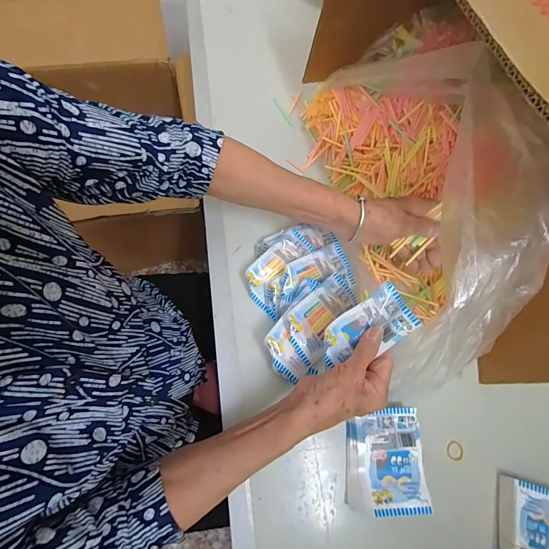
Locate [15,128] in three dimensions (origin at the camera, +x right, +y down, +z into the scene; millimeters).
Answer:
(-170, -96, 214)

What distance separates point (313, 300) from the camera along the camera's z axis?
39.2 cm

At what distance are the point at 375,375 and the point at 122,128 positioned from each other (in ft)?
1.088

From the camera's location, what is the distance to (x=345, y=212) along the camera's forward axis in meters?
0.358

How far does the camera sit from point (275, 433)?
0.302 m

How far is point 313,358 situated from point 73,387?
0.241 m

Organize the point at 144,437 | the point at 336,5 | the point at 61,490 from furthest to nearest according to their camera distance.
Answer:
the point at 336,5 > the point at 144,437 > the point at 61,490

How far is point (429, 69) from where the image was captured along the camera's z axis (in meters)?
0.407

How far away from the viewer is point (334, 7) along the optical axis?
1.395 feet

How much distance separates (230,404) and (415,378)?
0.685 feet

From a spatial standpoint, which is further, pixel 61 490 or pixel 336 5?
pixel 336 5

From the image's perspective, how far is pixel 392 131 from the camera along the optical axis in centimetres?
48.8

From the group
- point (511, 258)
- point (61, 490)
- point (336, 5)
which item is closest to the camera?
point (61, 490)

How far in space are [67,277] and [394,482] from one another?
0.386m

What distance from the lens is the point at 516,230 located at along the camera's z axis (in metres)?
0.277

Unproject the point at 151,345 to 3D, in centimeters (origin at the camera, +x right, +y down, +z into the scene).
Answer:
(-15.7, 9.0, 41.5)

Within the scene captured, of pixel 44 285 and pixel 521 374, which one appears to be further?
pixel 521 374

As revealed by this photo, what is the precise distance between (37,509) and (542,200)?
1.504 ft

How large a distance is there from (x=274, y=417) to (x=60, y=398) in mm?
183

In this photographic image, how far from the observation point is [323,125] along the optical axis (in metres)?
0.524

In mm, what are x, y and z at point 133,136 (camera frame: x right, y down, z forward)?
(-128, -124, 294)

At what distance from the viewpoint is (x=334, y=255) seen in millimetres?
438

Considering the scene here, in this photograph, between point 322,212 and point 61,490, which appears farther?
point 322,212
